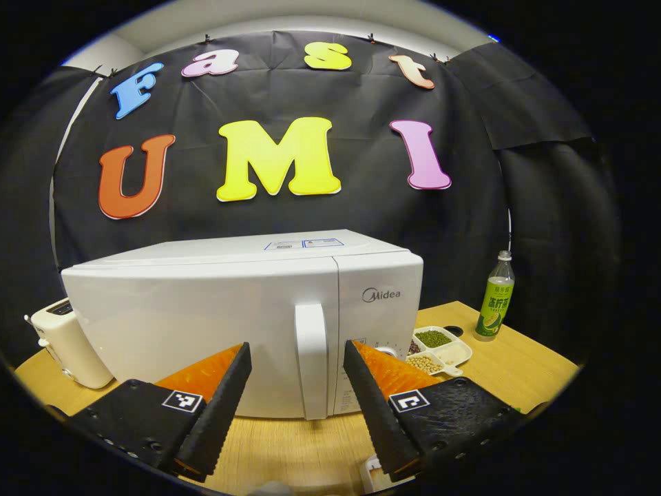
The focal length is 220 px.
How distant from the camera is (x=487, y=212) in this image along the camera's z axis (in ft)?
1.98

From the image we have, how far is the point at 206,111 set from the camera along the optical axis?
482 millimetres

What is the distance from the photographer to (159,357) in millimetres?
142

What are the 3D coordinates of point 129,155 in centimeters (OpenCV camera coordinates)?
(-60.8, -34.0, 40.4)

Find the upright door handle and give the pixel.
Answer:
(312, 358)

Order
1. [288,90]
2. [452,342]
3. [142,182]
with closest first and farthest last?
[452,342] → [142,182] → [288,90]

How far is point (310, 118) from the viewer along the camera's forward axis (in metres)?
0.57

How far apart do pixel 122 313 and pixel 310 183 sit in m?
0.55

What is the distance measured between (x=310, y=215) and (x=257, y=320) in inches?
18.63

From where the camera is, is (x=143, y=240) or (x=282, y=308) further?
(x=143, y=240)

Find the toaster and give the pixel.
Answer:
[64,341]

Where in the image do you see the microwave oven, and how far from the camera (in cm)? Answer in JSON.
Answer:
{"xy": [222, 324], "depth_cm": 14.4}

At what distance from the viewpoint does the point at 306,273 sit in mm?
150

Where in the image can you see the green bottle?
(496, 300)

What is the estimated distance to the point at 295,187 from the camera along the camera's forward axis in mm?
578

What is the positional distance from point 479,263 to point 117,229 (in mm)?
1144

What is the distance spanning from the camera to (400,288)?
159 millimetres

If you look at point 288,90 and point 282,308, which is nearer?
point 282,308

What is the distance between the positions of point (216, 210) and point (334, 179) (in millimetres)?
344

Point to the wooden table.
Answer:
(305, 448)

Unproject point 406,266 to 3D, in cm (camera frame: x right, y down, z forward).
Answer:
(5.7, 1.5, 15.7)

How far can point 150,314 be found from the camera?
134 millimetres
